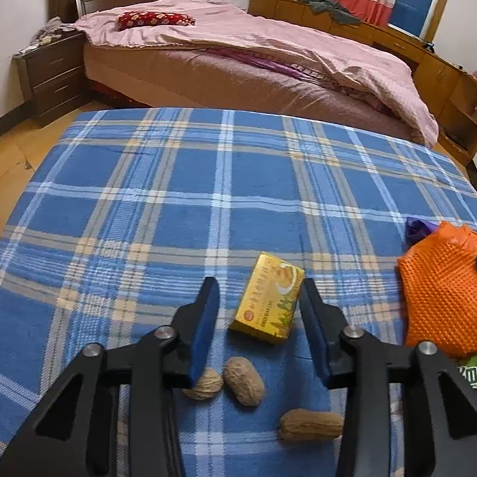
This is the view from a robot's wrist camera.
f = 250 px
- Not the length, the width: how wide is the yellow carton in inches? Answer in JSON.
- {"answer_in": 1.0}
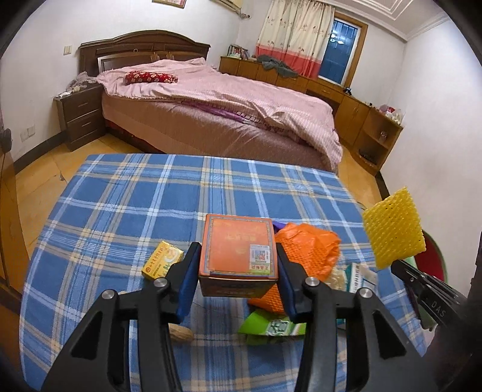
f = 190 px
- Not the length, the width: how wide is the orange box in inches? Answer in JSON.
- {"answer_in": 1.7}
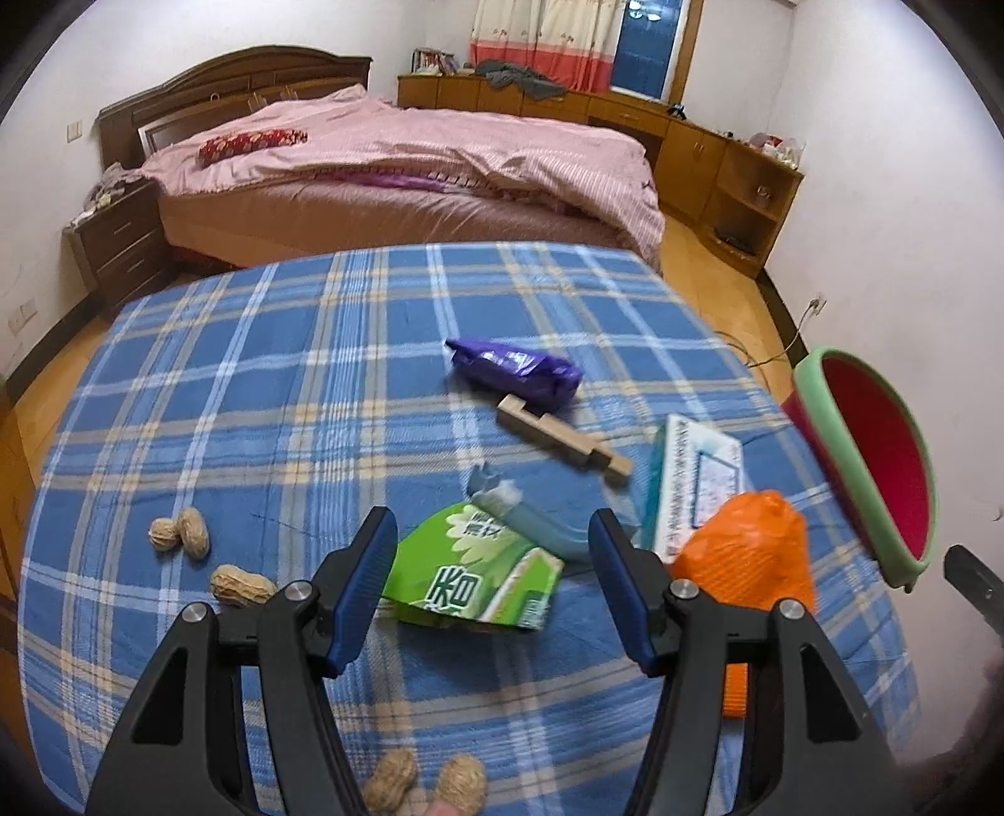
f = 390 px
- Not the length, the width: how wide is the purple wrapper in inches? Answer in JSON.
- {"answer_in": 1.0}
